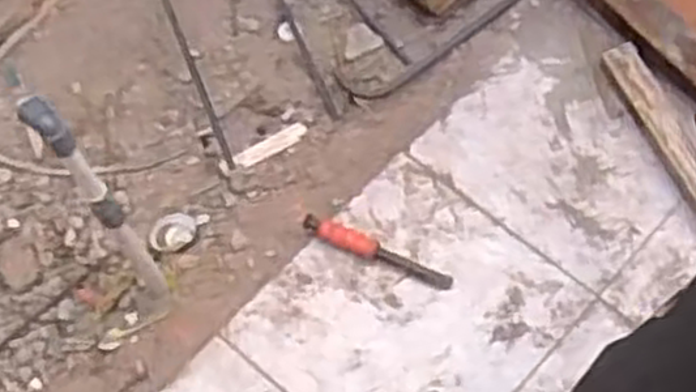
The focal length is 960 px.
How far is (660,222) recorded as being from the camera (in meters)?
1.42

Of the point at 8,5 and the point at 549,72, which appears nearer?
the point at 549,72

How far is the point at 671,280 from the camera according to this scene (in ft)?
4.51

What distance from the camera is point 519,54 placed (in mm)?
1584

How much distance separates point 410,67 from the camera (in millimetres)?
1593

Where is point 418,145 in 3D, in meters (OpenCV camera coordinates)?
(0.113, -0.078, 1.525)

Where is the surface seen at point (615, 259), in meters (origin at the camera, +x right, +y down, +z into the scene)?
(0.399, 0.093, 1.405)

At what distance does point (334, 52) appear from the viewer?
5.541 feet

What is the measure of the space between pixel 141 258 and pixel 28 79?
40.9cm

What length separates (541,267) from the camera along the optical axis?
55.65 inches

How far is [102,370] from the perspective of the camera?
1.42m

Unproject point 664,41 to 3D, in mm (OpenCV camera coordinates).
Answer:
(493, -241, 1493)

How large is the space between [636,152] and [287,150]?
1.837ft

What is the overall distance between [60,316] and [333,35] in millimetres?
650

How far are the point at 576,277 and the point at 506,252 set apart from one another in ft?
0.36

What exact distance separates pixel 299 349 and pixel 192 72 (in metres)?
0.57

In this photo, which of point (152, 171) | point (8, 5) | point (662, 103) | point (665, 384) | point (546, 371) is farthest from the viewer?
point (8, 5)

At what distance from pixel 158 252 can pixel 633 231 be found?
0.73 meters

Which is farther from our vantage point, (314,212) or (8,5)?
(8,5)

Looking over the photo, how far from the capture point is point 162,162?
1.63m

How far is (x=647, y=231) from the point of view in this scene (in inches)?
55.71

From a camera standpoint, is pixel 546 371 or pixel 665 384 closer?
pixel 665 384

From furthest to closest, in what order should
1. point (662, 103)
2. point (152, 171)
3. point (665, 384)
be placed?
point (152, 171) > point (662, 103) > point (665, 384)
